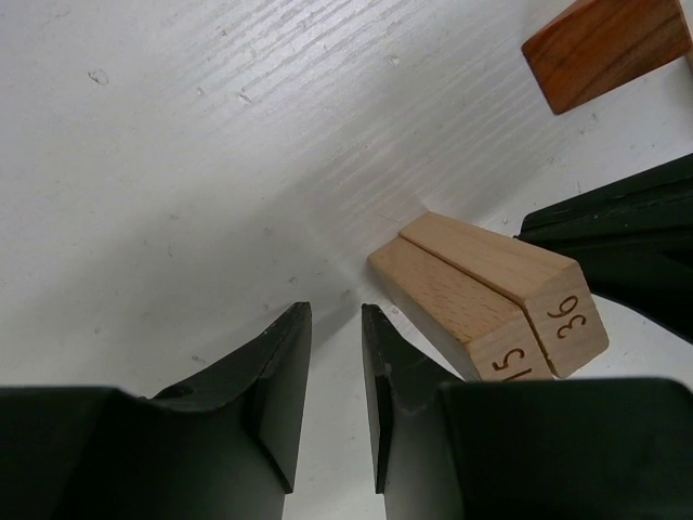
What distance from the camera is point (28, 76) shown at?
0.117 meters

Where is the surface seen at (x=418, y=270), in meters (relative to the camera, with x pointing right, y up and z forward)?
(0.020, -0.001, 0.121)

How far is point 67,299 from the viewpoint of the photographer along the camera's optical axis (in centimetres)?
13.4

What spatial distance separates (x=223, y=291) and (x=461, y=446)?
4.91 inches

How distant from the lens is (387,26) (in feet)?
0.444

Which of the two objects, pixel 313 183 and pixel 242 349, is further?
pixel 313 183

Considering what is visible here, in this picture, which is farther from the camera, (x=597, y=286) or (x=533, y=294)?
(x=597, y=286)

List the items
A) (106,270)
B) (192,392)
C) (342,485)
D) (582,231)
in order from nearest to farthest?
(192,392) < (582,231) < (106,270) < (342,485)

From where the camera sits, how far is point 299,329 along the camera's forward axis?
0.129 meters

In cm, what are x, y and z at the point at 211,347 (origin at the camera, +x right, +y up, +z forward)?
(-4.9, -2.9, 14.9)

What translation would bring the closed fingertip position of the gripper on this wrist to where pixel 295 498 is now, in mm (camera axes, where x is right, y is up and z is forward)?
(-17, -80, 24)

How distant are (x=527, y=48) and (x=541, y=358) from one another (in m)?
0.113

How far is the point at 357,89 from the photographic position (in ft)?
0.454

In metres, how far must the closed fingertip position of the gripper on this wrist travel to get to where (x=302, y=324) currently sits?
0.018

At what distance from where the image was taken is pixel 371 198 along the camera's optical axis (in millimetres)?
149

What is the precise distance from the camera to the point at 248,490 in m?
0.072

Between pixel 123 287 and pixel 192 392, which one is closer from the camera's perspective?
pixel 192 392

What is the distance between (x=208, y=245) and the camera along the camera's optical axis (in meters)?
0.140

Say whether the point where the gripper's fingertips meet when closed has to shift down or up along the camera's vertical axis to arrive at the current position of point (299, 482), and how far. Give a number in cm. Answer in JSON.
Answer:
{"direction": "down", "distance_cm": 7.2}

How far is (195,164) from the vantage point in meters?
0.133

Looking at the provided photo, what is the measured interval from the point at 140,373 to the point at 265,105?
0.328 feet

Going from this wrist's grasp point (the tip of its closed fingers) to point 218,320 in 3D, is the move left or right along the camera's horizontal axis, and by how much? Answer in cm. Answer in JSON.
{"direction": "left", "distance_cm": 4.0}

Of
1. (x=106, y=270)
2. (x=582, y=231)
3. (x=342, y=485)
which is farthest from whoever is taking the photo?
(x=342, y=485)

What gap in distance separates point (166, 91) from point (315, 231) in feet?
0.206

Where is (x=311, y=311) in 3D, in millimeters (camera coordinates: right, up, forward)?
(-14, -16, 153)

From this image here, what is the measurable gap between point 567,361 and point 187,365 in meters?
0.120
